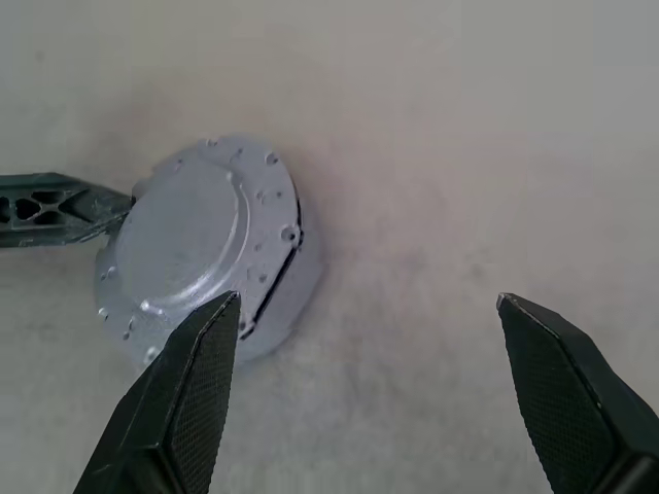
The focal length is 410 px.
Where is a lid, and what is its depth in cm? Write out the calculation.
Location: (186, 237)
Edge pixels: (108, 328), (300, 201)
Size in the image = √((300 − 108)² + (328 − 201)²) = 230 px
True size ≈ 8.8 cm
Depth = focal length × true size / size in the image = 410 × 8.8 / 230 = 15.7 cm
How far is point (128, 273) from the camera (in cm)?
15.2
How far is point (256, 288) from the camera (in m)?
0.138
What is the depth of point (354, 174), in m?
0.170
